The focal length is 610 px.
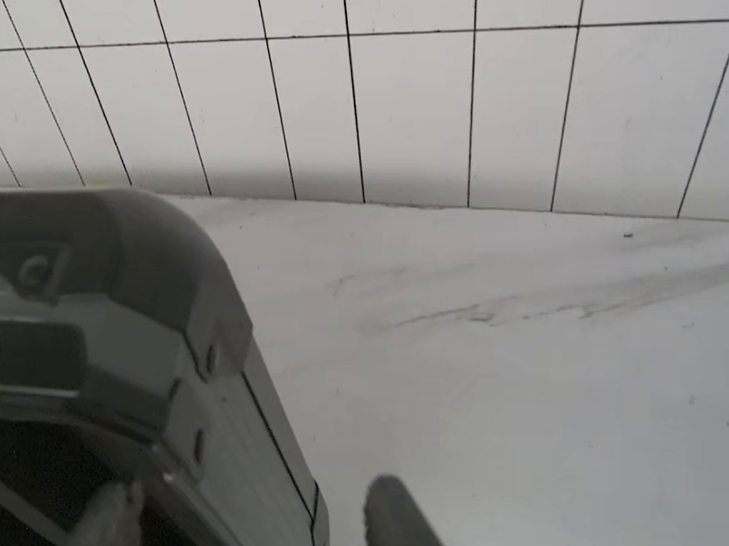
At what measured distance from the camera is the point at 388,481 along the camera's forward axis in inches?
3.98

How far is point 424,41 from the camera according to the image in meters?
0.386

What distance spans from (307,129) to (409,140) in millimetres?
74

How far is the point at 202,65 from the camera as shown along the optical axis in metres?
0.418

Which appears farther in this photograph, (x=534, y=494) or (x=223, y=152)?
(x=223, y=152)

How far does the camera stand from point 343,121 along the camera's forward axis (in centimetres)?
43.8

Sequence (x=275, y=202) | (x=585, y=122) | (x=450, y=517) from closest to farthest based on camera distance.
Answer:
(x=450, y=517) < (x=585, y=122) < (x=275, y=202)

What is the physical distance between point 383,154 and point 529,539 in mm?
235

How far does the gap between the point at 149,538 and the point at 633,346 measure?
1.139 ft

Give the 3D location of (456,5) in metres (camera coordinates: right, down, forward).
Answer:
(0.054, -0.152, 0.368)

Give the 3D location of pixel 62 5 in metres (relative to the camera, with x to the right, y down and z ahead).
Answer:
(-0.221, -0.182, 0.397)

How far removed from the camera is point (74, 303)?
9.4 cm

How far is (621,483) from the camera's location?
1.202ft

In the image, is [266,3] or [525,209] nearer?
[266,3]

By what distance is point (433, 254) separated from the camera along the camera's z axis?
0.468 metres

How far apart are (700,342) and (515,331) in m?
0.103

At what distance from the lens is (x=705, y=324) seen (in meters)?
0.428

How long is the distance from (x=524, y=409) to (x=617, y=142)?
6.66 inches

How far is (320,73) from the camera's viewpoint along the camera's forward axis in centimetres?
41.1

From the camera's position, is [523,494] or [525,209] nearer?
[523,494]

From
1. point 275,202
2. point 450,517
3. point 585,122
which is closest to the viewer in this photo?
point 450,517

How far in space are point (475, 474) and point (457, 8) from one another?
248 millimetres

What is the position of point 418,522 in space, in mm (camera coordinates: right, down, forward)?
(6, 30, 89)
